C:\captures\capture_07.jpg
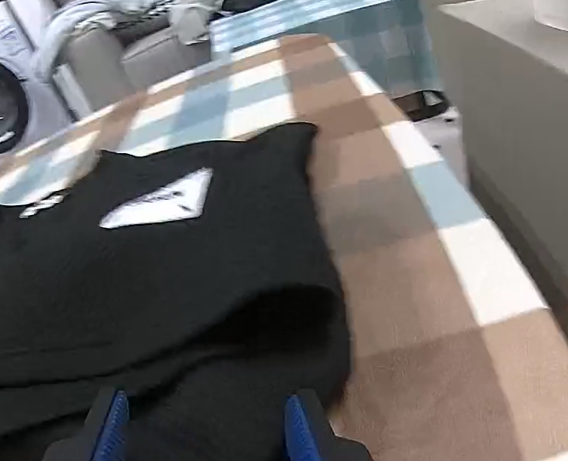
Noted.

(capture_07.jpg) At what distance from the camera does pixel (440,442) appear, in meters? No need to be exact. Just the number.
0.15
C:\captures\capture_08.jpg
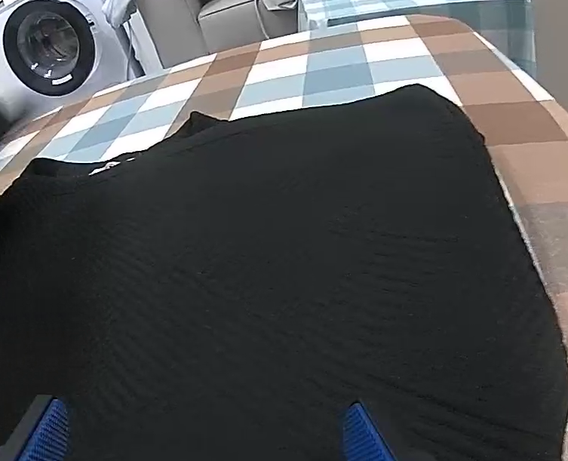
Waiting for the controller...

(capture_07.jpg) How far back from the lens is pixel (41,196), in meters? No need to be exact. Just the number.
0.52
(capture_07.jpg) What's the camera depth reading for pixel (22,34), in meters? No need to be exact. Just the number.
2.02
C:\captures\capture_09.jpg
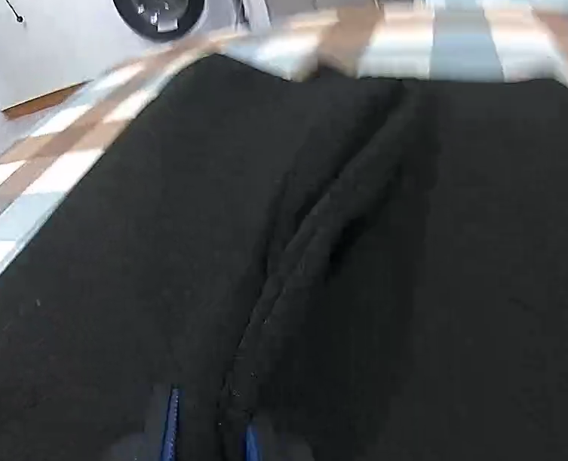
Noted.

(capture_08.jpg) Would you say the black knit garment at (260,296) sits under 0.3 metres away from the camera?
yes
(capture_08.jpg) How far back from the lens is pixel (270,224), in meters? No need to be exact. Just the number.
0.26
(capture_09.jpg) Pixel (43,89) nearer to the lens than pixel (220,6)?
no
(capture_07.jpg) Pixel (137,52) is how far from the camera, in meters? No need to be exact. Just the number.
1.95
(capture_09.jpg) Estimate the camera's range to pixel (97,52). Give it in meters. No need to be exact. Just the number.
2.78
